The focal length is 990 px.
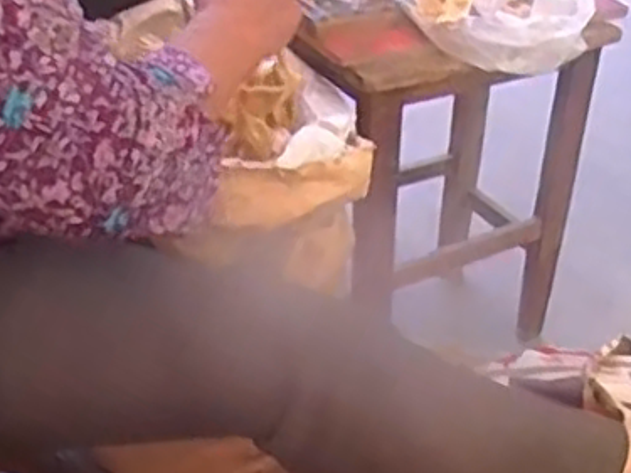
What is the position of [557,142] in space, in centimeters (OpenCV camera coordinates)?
(28.7, -11.0, 116.1)

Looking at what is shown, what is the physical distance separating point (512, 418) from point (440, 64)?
1.283 feet

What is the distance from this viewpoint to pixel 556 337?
1.334 metres

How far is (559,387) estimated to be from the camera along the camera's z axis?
971 mm

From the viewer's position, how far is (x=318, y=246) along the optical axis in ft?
2.888

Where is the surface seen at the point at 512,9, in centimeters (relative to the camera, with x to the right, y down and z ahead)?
(20.0, -22.6, 100.6)

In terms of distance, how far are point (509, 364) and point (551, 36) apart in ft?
1.115

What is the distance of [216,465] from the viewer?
3.360 ft

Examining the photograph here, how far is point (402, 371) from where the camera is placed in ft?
2.369

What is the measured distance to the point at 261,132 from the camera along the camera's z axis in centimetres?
93.6

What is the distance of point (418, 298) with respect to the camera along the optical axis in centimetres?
142.5

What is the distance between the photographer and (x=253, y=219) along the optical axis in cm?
80.4

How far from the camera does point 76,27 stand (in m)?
0.631

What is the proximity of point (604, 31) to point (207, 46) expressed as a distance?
18.92 inches

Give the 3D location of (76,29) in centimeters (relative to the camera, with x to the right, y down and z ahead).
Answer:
(-14.0, -12.2, 63.1)

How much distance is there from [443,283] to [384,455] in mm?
721
